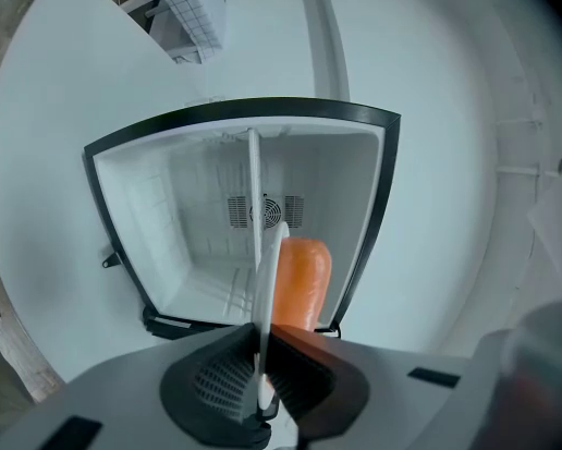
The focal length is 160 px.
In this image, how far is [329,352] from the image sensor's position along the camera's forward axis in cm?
6.2

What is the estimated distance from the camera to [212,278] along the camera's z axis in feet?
1.366

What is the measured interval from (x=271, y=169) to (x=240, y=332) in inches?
14.51

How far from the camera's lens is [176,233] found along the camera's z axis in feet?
1.326

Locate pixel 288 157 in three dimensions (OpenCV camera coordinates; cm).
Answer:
(1.9, -16.1, 38.3)

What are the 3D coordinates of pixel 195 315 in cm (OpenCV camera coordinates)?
(-19.1, 20.5, 30.7)

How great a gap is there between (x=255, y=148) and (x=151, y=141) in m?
0.140

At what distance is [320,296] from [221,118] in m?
0.206

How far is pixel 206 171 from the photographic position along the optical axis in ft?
1.249

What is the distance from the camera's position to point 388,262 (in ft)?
2.508

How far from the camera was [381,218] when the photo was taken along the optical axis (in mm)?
218

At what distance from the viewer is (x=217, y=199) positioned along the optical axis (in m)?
0.412

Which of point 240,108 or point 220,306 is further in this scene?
point 220,306

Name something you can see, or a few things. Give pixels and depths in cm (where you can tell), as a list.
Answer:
- plate (261, 280)
- orange food (298, 282): 11.1 cm

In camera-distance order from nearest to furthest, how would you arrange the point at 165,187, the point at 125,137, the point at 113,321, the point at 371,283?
1. the point at 125,137
2. the point at 113,321
3. the point at 165,187
4. the point at 371,283

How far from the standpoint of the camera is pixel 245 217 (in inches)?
17.13

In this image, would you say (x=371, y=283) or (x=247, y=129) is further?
(x=371, y=283)

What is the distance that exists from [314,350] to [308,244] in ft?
0.229
